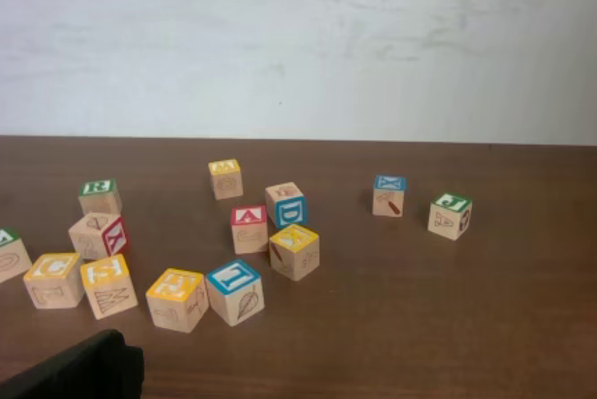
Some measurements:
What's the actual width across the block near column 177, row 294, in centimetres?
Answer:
4.3 centimetres
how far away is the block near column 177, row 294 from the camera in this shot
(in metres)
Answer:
0.314 metres
